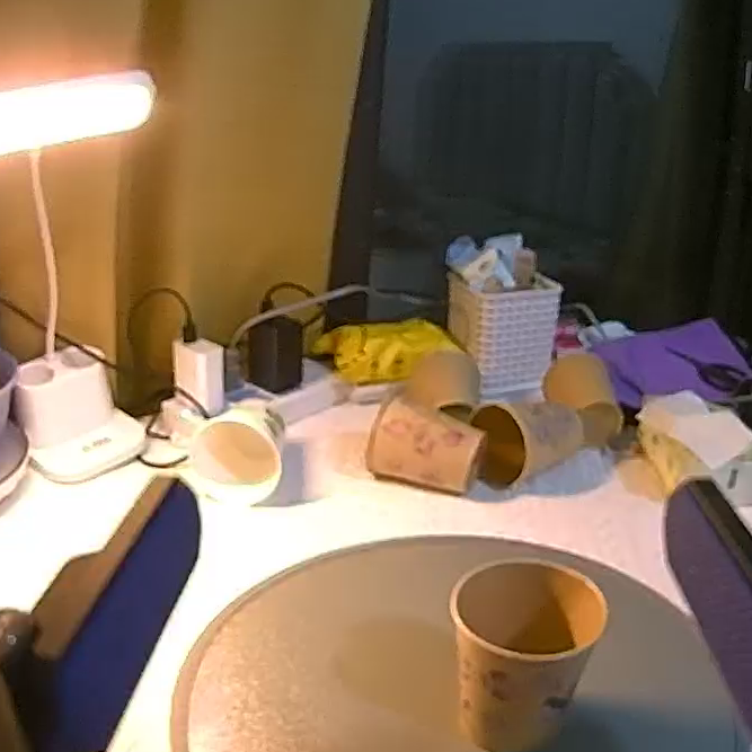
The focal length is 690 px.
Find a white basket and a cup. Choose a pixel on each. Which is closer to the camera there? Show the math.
White basket: at (503, 328), depth ≈ 71.9 cm
Cup: at (529, 624), depth ≈ 32.9 cm
Depths: 32.9 < 71.9
Answer: cup
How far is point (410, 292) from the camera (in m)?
0.87
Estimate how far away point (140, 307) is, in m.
0.59
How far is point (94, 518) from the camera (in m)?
0.46
